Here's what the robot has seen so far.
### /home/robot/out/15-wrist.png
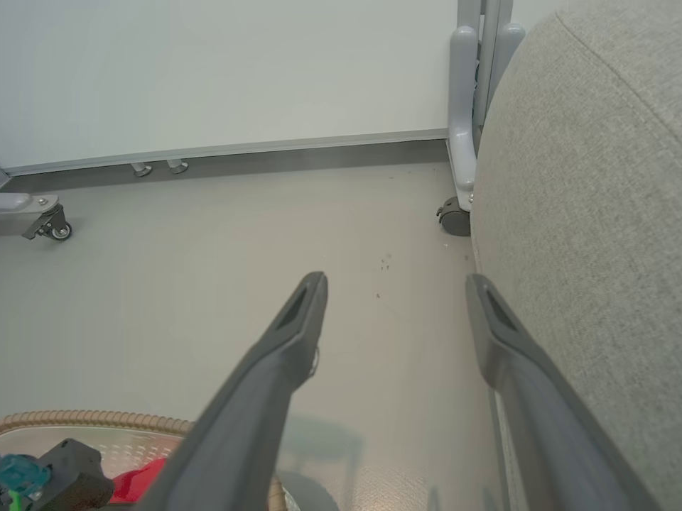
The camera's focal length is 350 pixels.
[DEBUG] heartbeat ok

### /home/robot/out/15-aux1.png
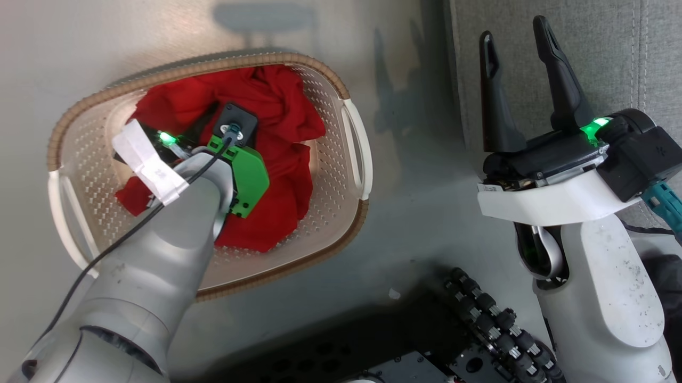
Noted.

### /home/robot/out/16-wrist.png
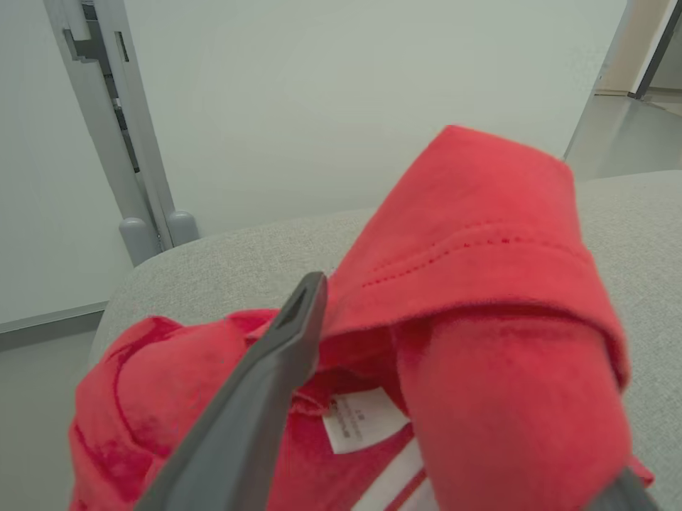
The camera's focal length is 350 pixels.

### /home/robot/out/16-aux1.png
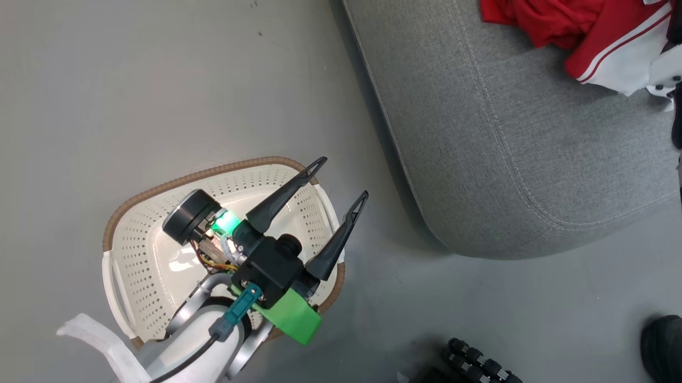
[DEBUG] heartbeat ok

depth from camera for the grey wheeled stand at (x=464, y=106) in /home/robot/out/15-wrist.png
60.2 centimetres
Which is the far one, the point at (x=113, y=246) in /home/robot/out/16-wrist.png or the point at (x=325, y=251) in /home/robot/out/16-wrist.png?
the point at (x=113, y=246) in /home/robot/out/16-wrist.png
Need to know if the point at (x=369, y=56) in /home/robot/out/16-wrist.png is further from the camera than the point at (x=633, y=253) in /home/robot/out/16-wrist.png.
yes
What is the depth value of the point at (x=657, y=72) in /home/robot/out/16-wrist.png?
283.0 centimetres
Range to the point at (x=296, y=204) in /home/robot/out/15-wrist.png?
71.5 centimetres
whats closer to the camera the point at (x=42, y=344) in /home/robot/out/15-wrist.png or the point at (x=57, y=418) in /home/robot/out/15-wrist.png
the point at (x=57, y=418) in /home/robot/out/15-wrist.png
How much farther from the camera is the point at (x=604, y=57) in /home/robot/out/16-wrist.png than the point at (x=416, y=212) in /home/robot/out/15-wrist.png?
11.4 centimetres
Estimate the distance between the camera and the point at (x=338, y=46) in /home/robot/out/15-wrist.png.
58.0 centimetres
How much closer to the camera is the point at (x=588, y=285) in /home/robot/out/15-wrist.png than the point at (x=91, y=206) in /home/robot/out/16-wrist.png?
46.7 centimetres
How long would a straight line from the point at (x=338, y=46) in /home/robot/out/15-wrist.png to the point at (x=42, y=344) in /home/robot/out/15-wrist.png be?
67.7 centimetres
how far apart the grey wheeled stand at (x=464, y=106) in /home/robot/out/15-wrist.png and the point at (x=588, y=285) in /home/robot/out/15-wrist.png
55.0 centimetres
